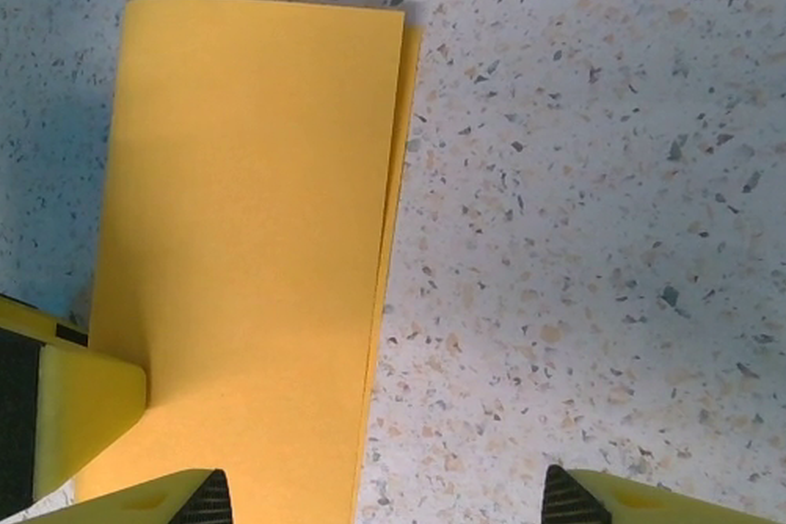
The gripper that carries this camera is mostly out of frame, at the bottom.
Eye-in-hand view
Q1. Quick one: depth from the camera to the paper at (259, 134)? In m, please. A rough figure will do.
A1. 0.17 m

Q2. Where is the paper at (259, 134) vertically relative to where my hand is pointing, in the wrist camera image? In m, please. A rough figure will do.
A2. 0.03 m up

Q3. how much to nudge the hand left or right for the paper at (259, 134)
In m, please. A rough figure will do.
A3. 0.03 m to the left

